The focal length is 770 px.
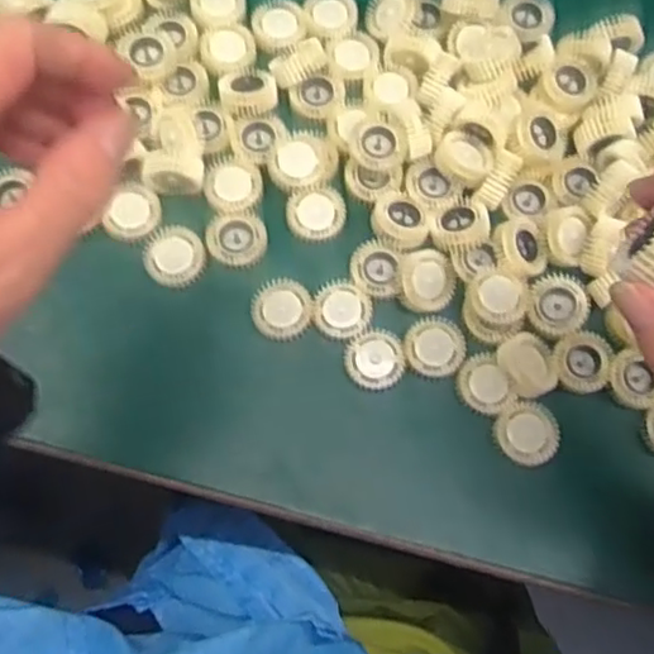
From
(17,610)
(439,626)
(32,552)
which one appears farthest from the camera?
(32,552)

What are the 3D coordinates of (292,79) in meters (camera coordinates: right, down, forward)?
(-0.019, -0.137, 0.425)

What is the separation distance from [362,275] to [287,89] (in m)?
0.114

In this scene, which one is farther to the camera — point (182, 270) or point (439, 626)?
point (439, 626)

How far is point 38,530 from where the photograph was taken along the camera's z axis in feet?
3.347

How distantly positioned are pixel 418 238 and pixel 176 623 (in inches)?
10.93

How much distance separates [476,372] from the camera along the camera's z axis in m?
0.393

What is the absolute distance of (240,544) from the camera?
0.514m

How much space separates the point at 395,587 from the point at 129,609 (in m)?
0.171

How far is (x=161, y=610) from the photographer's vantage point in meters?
0.487

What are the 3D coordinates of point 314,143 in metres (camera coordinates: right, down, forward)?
(-0.007, -0.097, 0.406)

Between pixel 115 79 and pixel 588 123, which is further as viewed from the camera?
pixel 588 123

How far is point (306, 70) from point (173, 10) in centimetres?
8.3

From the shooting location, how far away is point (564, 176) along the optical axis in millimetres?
428

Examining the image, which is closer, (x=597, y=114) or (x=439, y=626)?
(x=597, y=114)

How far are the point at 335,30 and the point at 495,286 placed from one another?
17.3 centimetres

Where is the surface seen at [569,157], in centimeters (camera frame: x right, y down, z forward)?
(13.6, -9.5, 42.9)

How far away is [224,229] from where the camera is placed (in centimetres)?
40.4

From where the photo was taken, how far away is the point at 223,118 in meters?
0.418

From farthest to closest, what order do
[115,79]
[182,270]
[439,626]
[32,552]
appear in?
1. [32,552]
2. [439,626]
3. [182,270]
4. [115,79]

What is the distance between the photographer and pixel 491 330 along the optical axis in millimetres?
399

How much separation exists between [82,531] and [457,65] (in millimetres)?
837

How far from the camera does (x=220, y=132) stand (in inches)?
16.45
